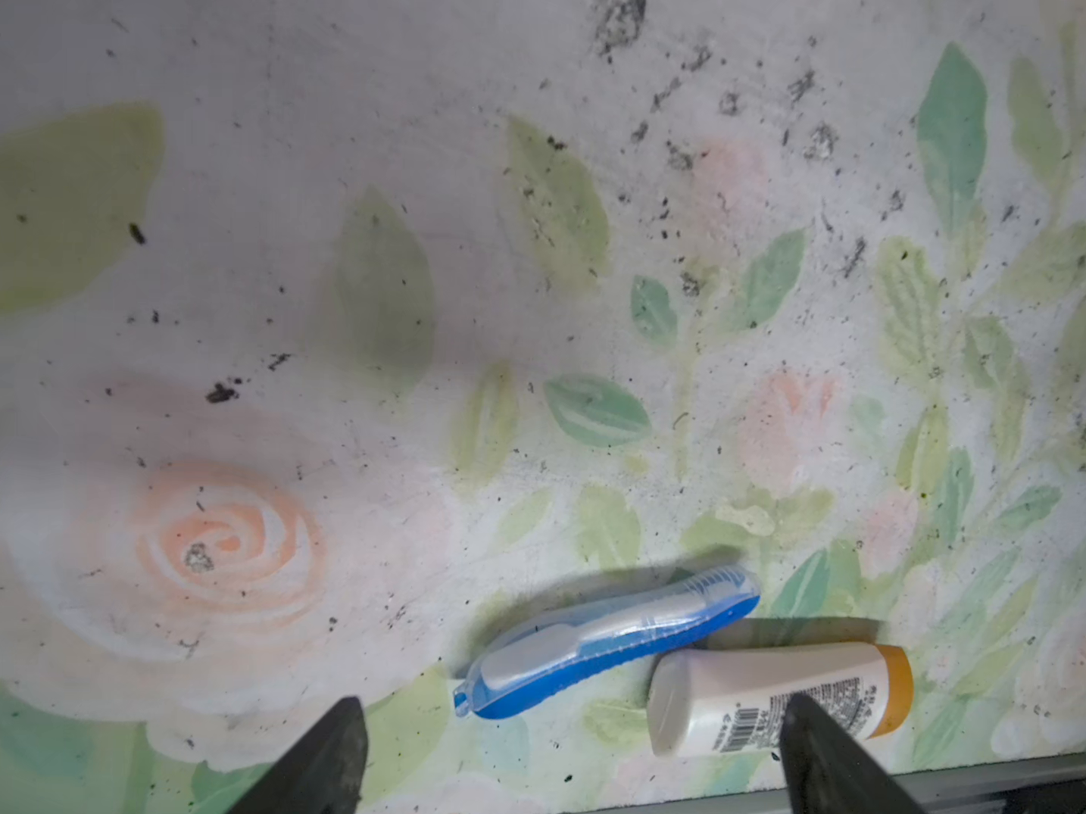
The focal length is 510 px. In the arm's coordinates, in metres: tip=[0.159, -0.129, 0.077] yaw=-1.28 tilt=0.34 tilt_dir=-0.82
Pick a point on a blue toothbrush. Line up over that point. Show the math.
Blue toothbrush: pixel (609, 637)
Spot straight below the gripper: (512, 540)
Offset right in the image ≈ 0.028 m
Offset up in the image ≈ -0.030 m
Image right, in the arm's axes = (cos(yaw), sin(yaw)) = (cos(-1.28), sin(-1.28)) = (0.287, -0.958)
Image up, in the arm's axes = (-sin(yaw), cos(yaw)) = (0.958, 0.287)
Move = offset right * image right + offset up * image up = 0.028 * (0.287, -0.958) + (-0.030) * (0.958, 0.287) = (-0.021, -0.035) m
New position = tip + move = (0.159, -0.129) + (-0.021, -0.035) = (0.138, -0.164) m
Distance to move = sqrt((-0.021)^2 + (-0.035)^2) = 0.041 m
Lined up before moving (within 0.02 m)? 0.041 >= 0.02, so no
